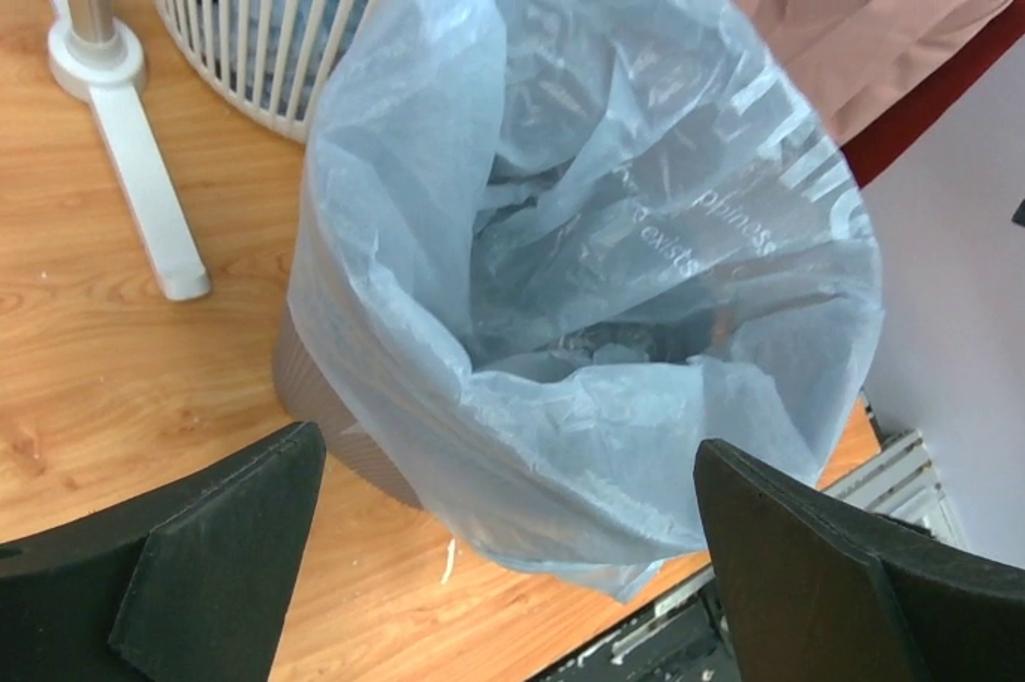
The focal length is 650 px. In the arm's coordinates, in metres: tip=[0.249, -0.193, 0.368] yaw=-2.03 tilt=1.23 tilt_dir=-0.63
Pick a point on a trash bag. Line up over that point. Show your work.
Trash bag: pixel (584, 298)
Spot straight below the gripper: (290, 530)
Error right in the picture ≈ 0.112 m
Error up in the picture ≈ 0.118 m
Picture right, in the arm's axes = (cos(yaw), sin(yaw)) = (cos(-2.03), sin(-2.03)) = (-0.443, -0.896)
Picture up, in the arm's axes = (-sin(yaw), cos(yaw)) = (0.896, -0.443)
Move = error right × picture right + error up × picture up = 0.112 × (-0.443, -0.896) + 0.118 × (0.896, -0.443) = (0.056, -0.153) m
Goal = tip + move = (0.249, -0.193) + (0.056, -0.153) = (0.305, -0.346) m
Length of the move = √(0.056² + (-0.153)²) = 0.163 m
Lined up before moving (within 0.02 m)? 0.163 ≥ 0.02, so no
